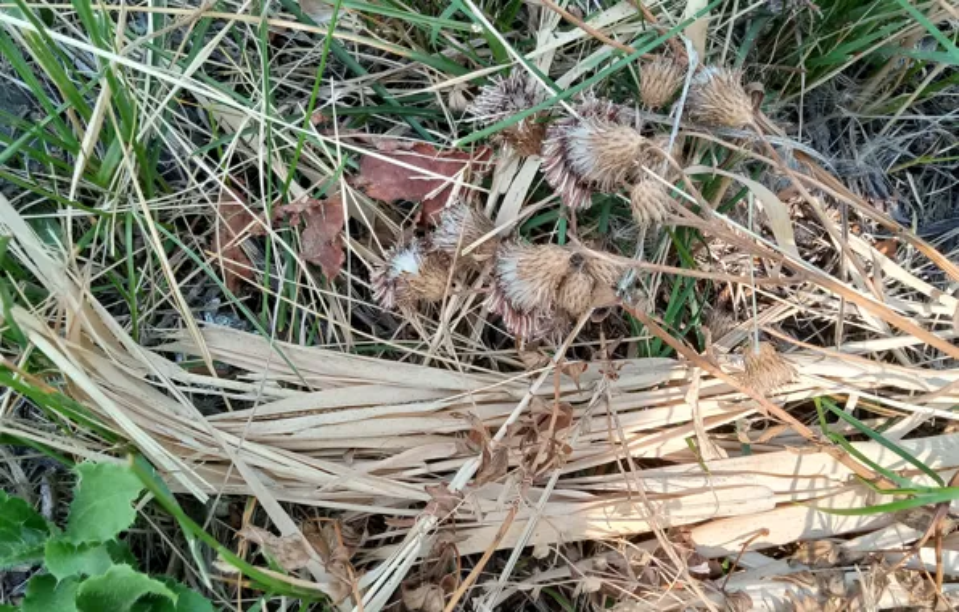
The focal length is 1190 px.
Looking at the green leaf at [102, 503], how wide is it? Use inches. Just the number. 1.1
How much jaw opening does the withered flower at [592, 152] require? Use inches. Just the number. 1.4
Estimate the distance that separates the withered flower at [592, 152] and the green leaf at [102, 503]. Use inches. Just the number. 7.7
what depth is the withered flower at [592, 152] at
Use inches. Just the number. 14.8
Estimate the camera's range to the green leaf at [102, 503]. Use inches. Just the number. 15.3
